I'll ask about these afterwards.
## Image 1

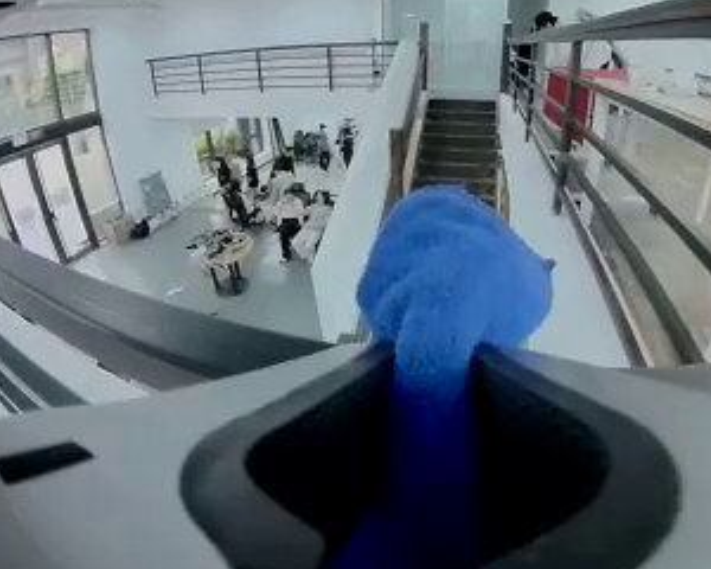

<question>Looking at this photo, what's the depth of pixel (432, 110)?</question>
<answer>Roughly 5.11 metres.</answer>
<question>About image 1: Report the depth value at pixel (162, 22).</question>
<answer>Roughly 6.11 metres.</answer>
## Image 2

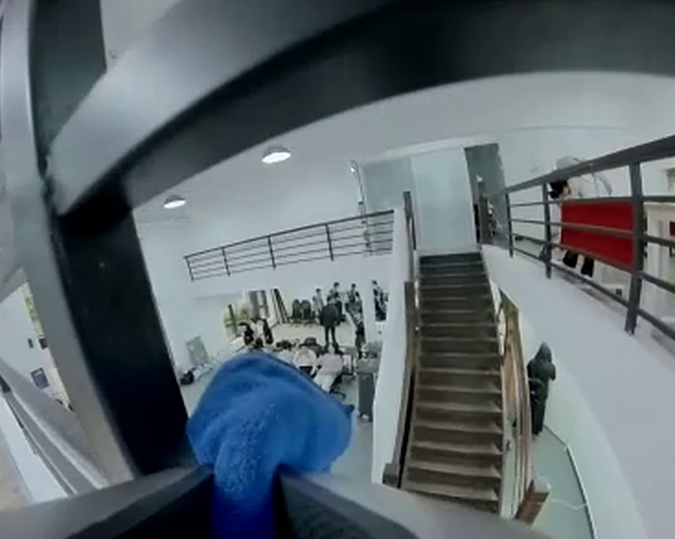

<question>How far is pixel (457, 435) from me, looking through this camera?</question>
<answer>Roughly 3.27 metres.</answer>
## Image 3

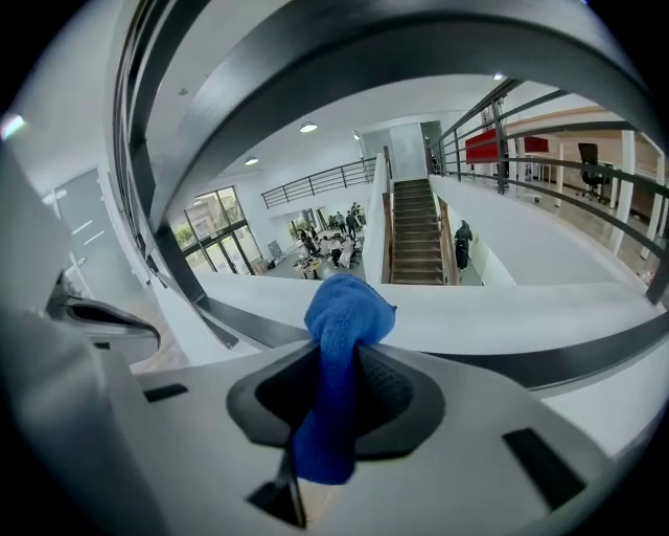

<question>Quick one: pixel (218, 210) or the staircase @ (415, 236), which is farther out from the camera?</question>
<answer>Pixel (218, 210).</answer>
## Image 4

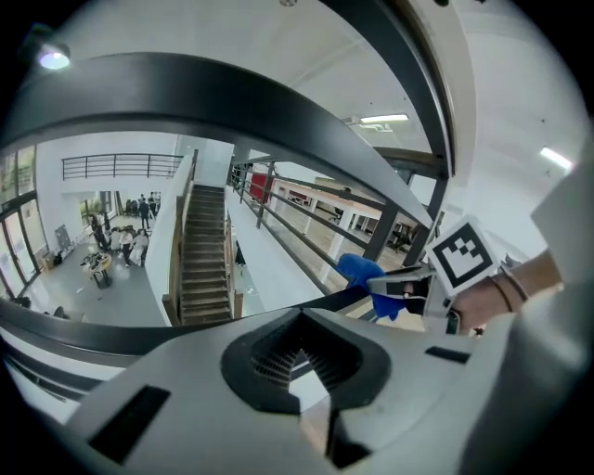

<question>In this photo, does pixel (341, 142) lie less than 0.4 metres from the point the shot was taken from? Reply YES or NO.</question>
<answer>YES.</answer>
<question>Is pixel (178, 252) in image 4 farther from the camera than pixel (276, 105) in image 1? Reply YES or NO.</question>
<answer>NO.</answer>
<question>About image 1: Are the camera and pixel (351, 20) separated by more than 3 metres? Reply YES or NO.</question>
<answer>YES.</answer>
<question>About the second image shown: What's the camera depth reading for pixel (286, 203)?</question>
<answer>Roughly 6.77 metres.</answer>
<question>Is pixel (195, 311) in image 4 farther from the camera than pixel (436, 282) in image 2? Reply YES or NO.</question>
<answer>NO.</answer>
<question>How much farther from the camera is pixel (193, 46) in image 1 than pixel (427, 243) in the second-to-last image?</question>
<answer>2.62 metres.</answer>
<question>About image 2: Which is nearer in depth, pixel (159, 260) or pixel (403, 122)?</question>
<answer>Pixel (403, 122).</answer>
